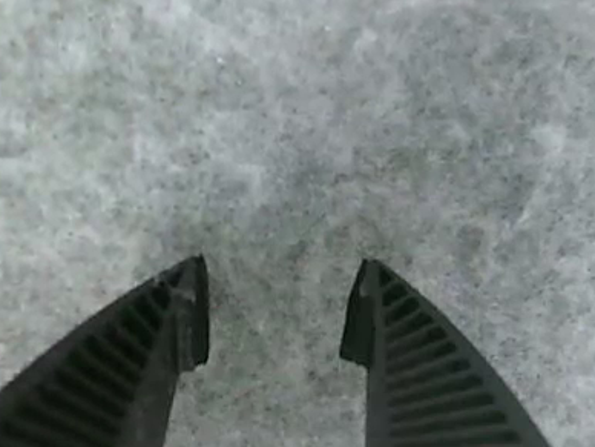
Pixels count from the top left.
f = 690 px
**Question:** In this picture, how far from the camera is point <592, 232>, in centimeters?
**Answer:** Approx. 15.0 centimeters.

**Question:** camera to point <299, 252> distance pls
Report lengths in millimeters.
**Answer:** Approx. 135 millimeters.

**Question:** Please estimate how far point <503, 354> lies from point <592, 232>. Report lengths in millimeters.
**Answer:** Approx. 31 millimeters.

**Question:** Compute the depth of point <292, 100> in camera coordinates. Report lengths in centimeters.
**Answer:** Approx. 13.0 centimeters.

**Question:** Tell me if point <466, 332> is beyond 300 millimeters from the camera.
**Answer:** No.

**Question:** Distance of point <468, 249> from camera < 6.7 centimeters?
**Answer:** No.

